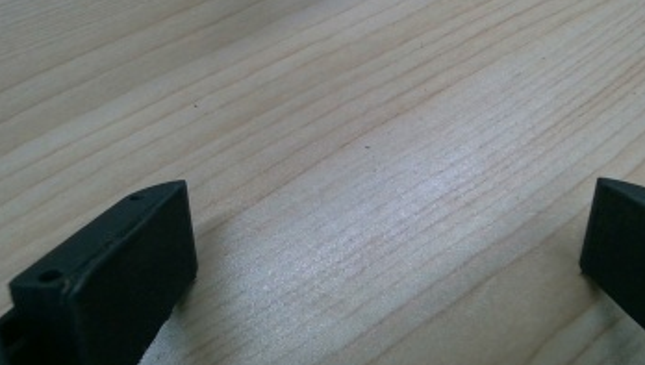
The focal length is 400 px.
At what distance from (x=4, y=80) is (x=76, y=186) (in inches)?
2.50

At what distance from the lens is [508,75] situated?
155mm

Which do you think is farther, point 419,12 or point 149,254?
point 419,12

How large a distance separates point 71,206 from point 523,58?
178 mm

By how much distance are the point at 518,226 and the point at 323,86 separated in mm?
87

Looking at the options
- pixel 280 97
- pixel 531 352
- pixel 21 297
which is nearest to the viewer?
pixel 21 297

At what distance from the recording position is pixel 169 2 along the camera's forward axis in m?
0.18

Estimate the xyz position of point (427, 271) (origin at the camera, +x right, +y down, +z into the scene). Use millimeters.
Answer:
(33, 28, 125)

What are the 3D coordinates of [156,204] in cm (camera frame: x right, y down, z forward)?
(-3.3, 0.4, 8.2)

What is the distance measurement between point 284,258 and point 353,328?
0.099ft

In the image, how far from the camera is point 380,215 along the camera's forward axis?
133mm

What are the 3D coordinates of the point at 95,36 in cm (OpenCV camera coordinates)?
(-9.7, -6.3, 17.5)

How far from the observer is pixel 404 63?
16.0cm

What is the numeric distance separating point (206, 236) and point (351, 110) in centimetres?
6.8

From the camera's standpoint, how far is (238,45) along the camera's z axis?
0.552ft

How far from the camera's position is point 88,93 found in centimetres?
16.2

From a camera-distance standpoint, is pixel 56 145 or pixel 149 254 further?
pixel 56 145

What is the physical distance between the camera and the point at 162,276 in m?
0.08

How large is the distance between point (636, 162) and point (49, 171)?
20.9cm

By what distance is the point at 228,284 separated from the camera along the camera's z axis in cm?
12.5

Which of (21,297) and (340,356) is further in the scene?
(340,356)

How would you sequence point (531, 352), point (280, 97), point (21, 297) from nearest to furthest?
point (21, 297) → point (531, 352) → point (280, 97)

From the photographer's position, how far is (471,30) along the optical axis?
0.17m
